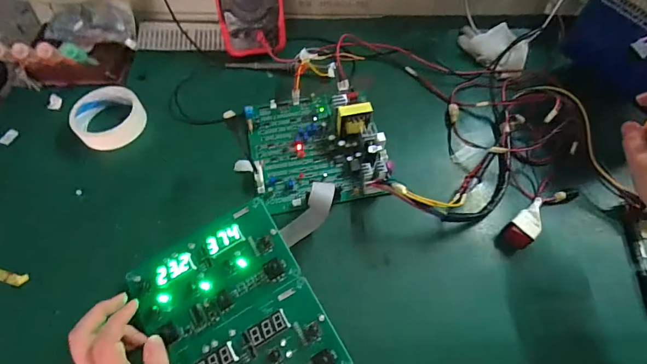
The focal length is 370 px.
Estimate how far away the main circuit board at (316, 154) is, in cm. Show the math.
Edges: (250, 159), (386, 137)
Physical size ≈ 18.2 cm
Apparent size = sqrt((386 - 250)^2 + (159 - 137)^2) = 138 px
Depth = focal length * physical size / apparent size = 370 * 18.2 / 138 = 48.8 cm
